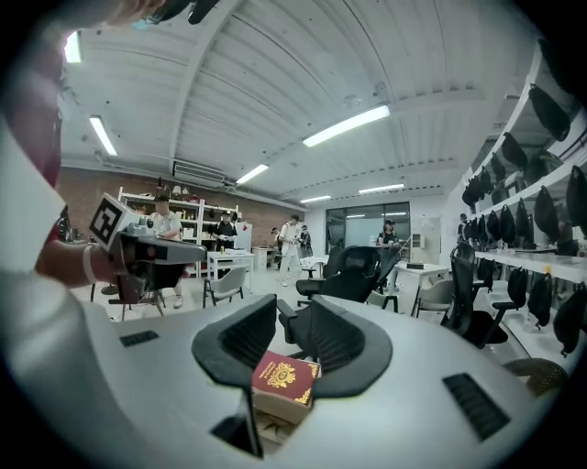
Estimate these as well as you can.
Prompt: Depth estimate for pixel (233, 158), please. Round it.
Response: It's about 281 cm away.

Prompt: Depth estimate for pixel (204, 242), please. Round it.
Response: It's about 336 cm away.

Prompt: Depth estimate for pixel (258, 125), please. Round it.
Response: It's about 187 cm away.

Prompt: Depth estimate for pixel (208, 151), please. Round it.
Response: It's about 249 cm away.

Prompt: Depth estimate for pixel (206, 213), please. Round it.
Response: It's about 347 cm away.

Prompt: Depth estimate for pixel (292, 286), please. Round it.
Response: It's about 315 cm away.

